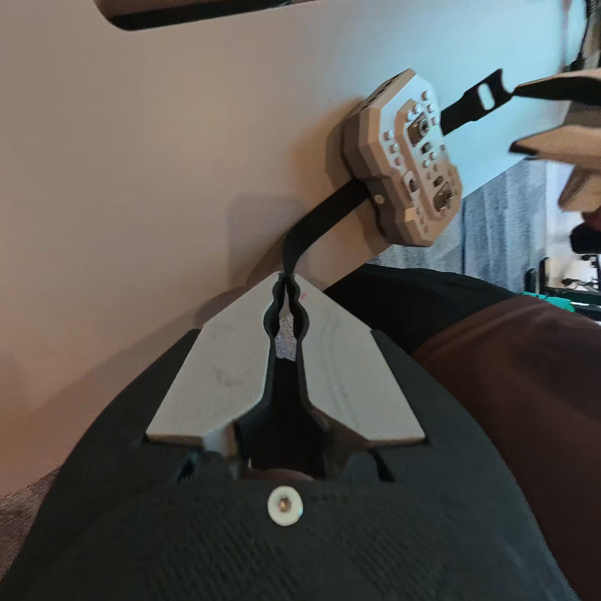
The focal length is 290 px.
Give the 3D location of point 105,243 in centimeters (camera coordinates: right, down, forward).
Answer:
(-9.2, -2.6, 13.2)

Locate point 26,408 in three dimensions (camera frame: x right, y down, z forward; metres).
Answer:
(-0.125, 0.049, 0.126)

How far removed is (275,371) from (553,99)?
11.97 inches

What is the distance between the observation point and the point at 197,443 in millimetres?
62

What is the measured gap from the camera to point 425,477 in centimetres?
5.8

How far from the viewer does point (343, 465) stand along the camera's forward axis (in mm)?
70

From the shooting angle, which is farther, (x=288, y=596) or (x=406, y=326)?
(x=406, y=326)

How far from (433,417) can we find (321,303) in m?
0.052

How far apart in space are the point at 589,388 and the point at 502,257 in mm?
2034

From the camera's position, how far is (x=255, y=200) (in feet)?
0.555

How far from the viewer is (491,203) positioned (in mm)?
1729

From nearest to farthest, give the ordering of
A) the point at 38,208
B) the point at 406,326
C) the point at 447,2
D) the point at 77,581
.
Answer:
the point at 77,581, the point at 38,208, the point at 447,2, the point at 406,326

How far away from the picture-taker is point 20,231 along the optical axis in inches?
4.52

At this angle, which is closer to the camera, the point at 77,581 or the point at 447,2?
the point at 77,581

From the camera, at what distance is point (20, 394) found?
0.406 feet

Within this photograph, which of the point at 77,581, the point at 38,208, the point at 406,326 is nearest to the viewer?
the point at 77,581

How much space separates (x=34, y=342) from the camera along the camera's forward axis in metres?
0.124

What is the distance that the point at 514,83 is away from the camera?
0.955ft

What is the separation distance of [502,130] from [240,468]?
37.1cm

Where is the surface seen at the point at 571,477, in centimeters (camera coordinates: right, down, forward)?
(16.3, 10.7, 18.3)

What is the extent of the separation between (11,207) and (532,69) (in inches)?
17.36

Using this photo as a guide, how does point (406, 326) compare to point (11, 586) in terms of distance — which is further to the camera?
point (406, 326)

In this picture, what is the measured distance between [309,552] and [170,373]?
53 mm
